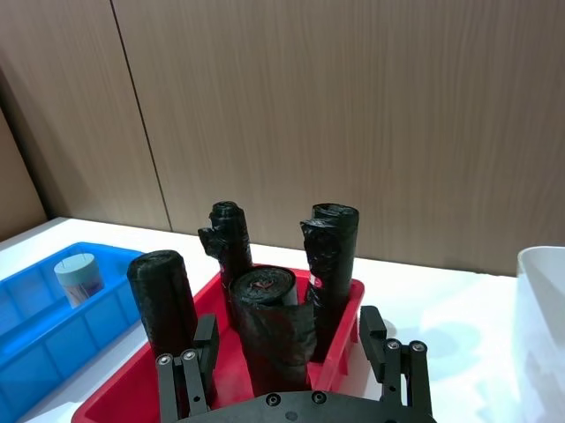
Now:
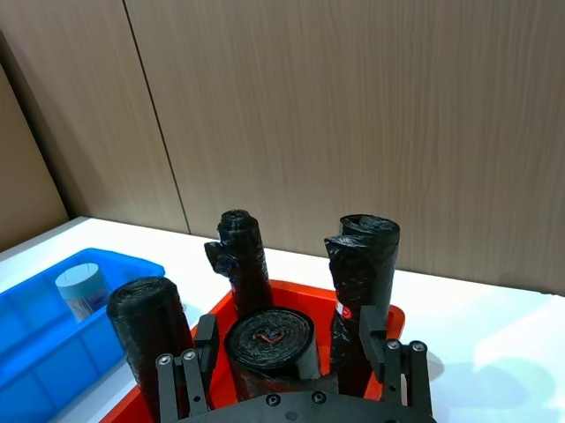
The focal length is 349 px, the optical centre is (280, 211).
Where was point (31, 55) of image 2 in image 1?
[15, 60]
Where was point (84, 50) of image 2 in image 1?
[72, 58]
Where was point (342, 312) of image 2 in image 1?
[314, 282]
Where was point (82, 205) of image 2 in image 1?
[62, 206]
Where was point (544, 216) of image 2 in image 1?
[475, 208]
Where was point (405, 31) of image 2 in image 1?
[364, 56]
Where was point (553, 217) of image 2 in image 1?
[482, 209]
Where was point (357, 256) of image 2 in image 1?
[327, 235]
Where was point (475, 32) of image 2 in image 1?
[418, 60]
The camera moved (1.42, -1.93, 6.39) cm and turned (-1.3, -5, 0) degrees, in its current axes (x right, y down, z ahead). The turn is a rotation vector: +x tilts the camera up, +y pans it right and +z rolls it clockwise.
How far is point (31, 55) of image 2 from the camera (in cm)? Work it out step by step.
Same point in image 1: (15, 60)
Lens distortion: small
Without the rotation = (15, 60) rotated by (1.3, 5, 0) degrees = (58, 60)
Disparity in x = 58 - 31 = 27 px
Pixels from centre = 58 - 280 = -222 px
Depth = (focal length * move right - pixels from centre * move ahead) / disparity = (349 * 1.42 - (-222) * 6.39) / 27 = (495.58 - (-1418.58)) / 27 = 1914.16 / 27 = 70.9 cm
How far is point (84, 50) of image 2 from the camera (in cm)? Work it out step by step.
Same point in image 1: (72, 58)
Lens distortion: small
Without the rotation = (72, 58) rotated by (1.3, 5, 0) degrees = (110, 56)
Disparity in x = 110 - 84 = 26 px
Pixels from centre = 110 - 280 = -170 px
Depth = (focal length * move right - pixels from centre * move ahead) / disparity = (349 * 1.42 - (-170) * 6.39) / 26 = (495.58 - (-1086.3)) / 26 = 1581.88 / 26 = 60.8 cm
